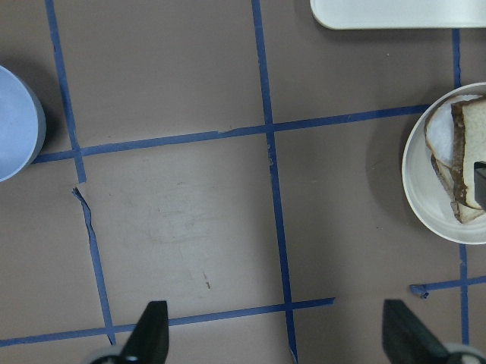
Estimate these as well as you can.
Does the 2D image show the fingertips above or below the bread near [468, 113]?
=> Below.
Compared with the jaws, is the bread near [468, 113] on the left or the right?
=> Right.
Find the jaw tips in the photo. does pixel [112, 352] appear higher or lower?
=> Lower.
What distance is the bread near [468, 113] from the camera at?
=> 390 mm.
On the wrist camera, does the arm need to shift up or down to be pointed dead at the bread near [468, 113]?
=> Up.
